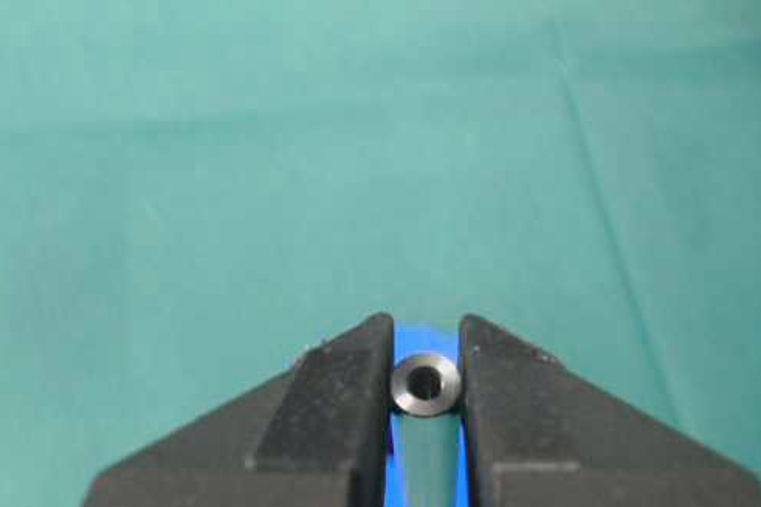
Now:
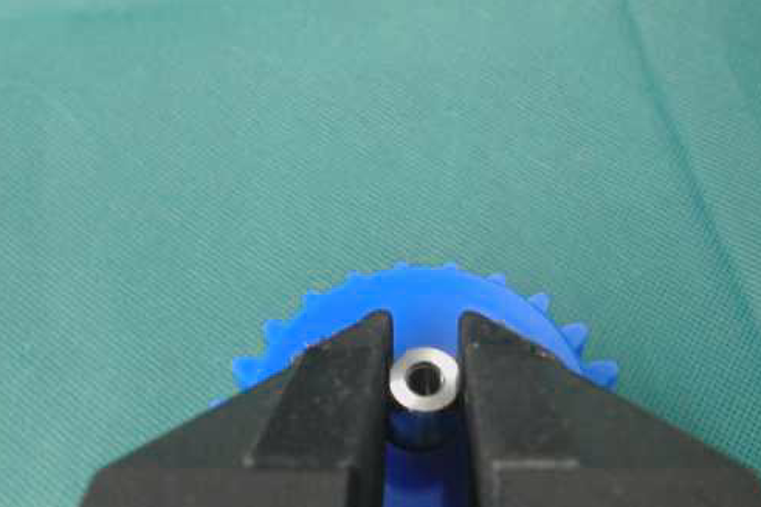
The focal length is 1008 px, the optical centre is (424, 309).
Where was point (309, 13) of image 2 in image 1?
[334, 128]
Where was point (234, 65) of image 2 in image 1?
[275, 169]
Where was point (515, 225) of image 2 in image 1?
[487, 305]
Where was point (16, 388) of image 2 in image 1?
[107, 417]
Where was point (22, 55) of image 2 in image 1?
[108, 154]
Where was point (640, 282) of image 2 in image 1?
[580, 353]
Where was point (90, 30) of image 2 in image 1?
[162, 136]
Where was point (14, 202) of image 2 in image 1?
[104, 273]
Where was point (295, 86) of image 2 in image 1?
[321, 188]
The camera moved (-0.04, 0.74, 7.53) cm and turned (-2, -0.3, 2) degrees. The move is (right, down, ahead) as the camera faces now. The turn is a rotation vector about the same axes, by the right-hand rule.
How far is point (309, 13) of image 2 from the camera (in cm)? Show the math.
Match in image 1: (334, 128)
Lens distortion: small
Without the rotation = (334, 128) rotated by (2, 0.3, -2) degrees = (332, 95)
Disparity in y = 95 - 13 = 82 px
Pixels from centre = 95 - 309 = -214 px
Depth = (focal length * move down - pixels from centre * move ahead) / disparity = (1008 * 0.74 - (-214) * 7.53) / 82 = (745.92 - (-1611.42)) / 82 = 2357.34 / 82 = 28.7 cm
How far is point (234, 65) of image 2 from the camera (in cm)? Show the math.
Match in image 1: (275, 169)
Lens distortion: small
Without the rotation = (275, 169) rotated by (2, 0.3, -2) degrees = (274, 138)
Disparity in y = 138 - 65 = 73 px
Pixels from centre = 138 - 309 = -171 px
Depth = (focal length * move down - pixels from centre * move ahead) / disparity = (1008 * 0.74 - (-171) * 7.53) / 73 = (745.92 - (-1287.63)) / 73 = 2033.55 / 73 = 27.9 cm
